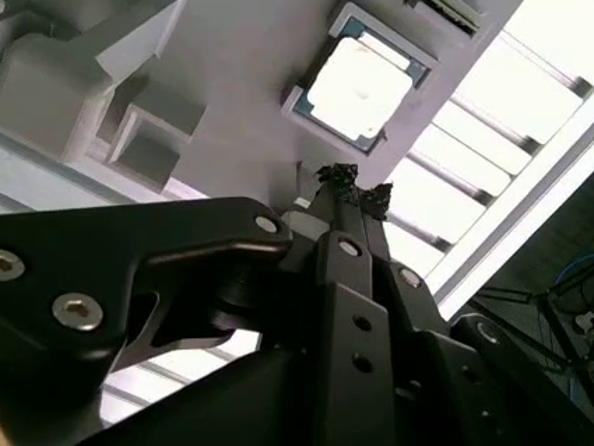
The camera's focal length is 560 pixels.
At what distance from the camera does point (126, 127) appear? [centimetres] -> Its depth is about 27.2 cm.
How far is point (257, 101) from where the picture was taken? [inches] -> 11.9 in or so.
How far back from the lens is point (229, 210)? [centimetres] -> 11.3 cm.
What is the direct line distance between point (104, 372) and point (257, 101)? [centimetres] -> ~24.5 cm
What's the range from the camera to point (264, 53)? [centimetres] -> 29.1 cm, roughly.
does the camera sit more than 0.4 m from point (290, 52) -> no
